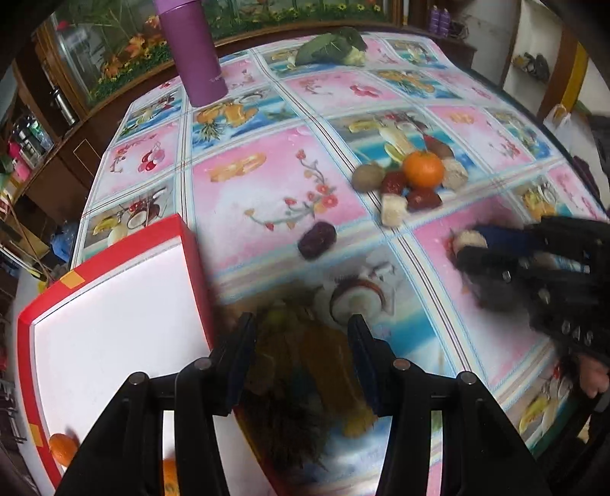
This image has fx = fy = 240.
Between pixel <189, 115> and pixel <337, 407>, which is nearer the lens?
Pixel <337, 407>
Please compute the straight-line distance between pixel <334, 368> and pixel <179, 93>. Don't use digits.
Four hundred eighty-five millimetres
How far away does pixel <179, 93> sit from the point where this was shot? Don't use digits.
Three hundred fifteen millimetres
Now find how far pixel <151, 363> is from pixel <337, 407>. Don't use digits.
One hundred nineteen millimetres
